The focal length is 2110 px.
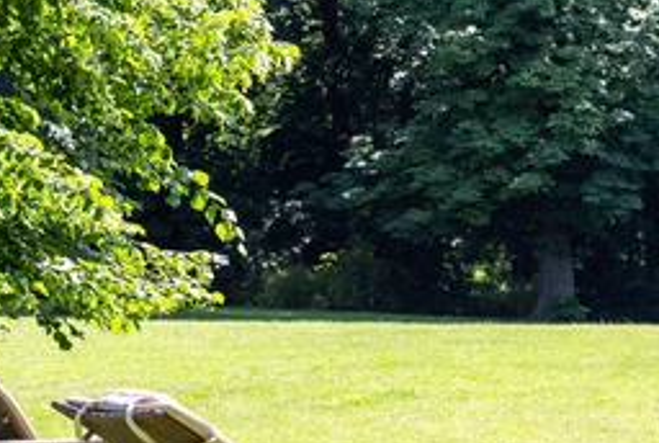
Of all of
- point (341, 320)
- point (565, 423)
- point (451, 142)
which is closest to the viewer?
point (565, 423)

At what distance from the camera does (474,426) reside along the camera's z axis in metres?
17.9

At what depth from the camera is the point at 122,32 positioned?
14.7 m

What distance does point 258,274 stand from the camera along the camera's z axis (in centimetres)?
4713

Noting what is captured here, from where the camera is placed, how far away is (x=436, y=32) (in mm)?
40095

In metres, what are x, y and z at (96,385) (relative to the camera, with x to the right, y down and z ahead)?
(-2.40, 1.68, 21.80)

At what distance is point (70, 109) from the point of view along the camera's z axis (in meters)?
15.5

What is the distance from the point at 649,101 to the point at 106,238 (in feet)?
93.5

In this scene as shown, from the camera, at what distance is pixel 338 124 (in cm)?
4835

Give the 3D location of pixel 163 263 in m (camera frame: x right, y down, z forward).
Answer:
(-1.16, 0.30, 14.87)

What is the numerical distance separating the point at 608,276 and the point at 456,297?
3.58m

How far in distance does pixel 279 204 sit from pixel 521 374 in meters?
26.2

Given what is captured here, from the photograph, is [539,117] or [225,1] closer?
[225,1]

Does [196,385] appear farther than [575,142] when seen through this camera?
No

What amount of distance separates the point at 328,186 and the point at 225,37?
3132 centimetres

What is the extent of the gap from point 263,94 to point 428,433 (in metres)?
32.0

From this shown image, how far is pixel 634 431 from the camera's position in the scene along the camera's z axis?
57.7 ft

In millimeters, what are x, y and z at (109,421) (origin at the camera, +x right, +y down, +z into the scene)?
(-943, 855, 9066)

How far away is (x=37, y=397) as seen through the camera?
20.7 meters

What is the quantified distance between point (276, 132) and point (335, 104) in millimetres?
1514

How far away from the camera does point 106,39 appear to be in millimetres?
14751

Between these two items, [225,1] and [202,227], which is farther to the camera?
[202,227]

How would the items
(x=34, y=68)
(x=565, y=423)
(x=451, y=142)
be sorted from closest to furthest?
1. (x=34, y=68)
2. (x=565, y=423)
3. (x=451, y=142)
